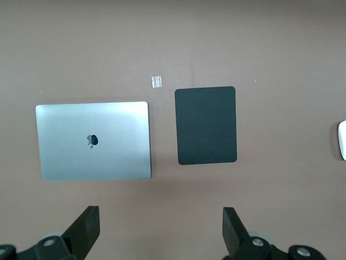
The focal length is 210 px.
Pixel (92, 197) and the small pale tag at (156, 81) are 36.8cm apart.
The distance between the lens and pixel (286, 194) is 58.7cm.
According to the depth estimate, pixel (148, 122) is 56.6cm from the camera.
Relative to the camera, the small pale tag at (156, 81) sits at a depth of 55.4cm.
